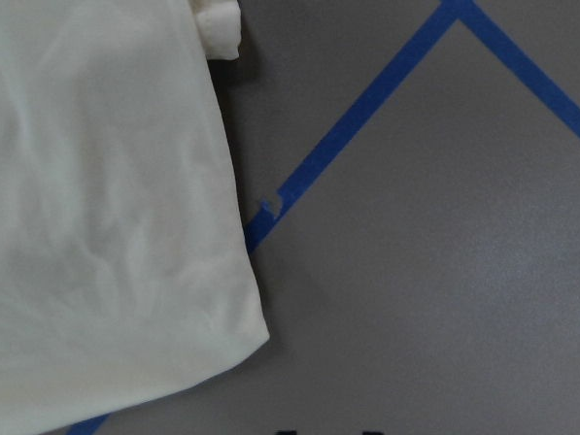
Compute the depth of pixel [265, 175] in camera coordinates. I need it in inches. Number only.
8.2
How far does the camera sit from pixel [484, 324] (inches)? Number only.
8.4
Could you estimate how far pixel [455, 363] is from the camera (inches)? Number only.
8.5
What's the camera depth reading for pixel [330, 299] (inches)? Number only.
8.4
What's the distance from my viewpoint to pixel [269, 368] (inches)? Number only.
8.4
